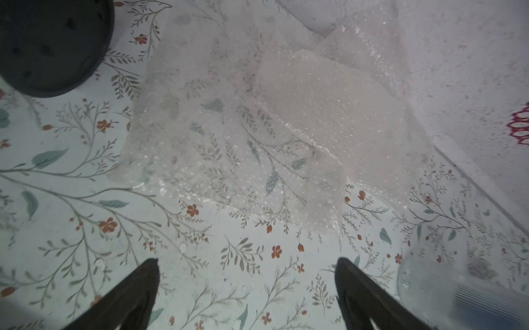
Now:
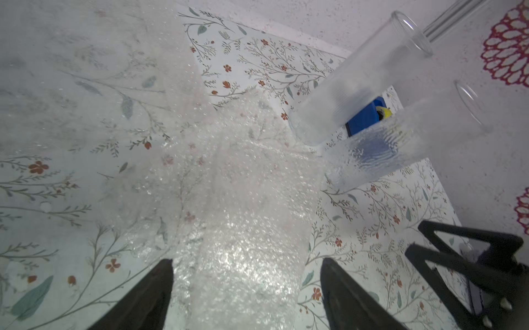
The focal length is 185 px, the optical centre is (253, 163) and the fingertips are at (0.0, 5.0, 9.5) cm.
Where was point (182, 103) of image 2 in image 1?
[317, 198]
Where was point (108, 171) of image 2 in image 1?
[232, 239]
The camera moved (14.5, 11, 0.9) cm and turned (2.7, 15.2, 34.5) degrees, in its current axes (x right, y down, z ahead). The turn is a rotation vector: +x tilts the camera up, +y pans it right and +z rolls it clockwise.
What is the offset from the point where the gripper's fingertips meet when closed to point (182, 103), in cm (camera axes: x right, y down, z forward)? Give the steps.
Same point in image 1: (317, 198)
Lens distortion: small
With the camera's turn undone = (317, 198) rotated by (-2.7, -15.2, -34.5) degrees = (279, 178)
Parallax in x = 279 - 182 = 97 px
Pixels from centre = 279 - 253 = 26 px
Depth = (focal length * move right - pixels from centre * move ahead) / parallax = (185 * 14.5 - 26 * 0.9) / 97 = (2682.5 - 23.4) / 97 = 2659.1 / 97 = 27.4 cm
Right of the camera ≈ -10.4 cm
Down from the camera ≈ -8.4 cm
Offset = (right, down, depth) - fingertips = (-10.4, -8.4, 27.4) - (0.0, 5.0, 9.5) = (-10.4, -13.4, 17.9) cm
If I closed now, would that point be between the fingertips? no
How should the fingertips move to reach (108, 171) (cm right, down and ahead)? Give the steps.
Same point in image 1: (232, 239)
Lens distortion: small
With the camera's turn undone = (232, 239) rotated by (-2.7, -15.2, -34.5) degrees = (235, 265)
Parallax in x = 235 - 108 = 127 px
Pixels from centre = 235 - 253 = -18 px
Depth = (focal length * move right - pixels from centre * move ahead) / parallax = (185 * 14.5 - (-18) * 0.9) / 127 = (2682.5 - (-16.2)) / 127 = 2698.7 / 127 = 21.2 cm
Right of the camera = (x - centre x) * depth / focal length = (108 - 253) * 21.2 / 185 = -16.6 cm
Down from the camera = (y - centre y) * depth / focal length = (171 - 163) * 21.2 / 185 = 0.9 cm
Offset = (right, down, depth) - fingertips = (-16.6, 0.9, 21.2) - (0.0, 5.0, 9.5) = (-16.6, -4.1, 11.7) cm
If I closed now, would that point be between the fingertips? no
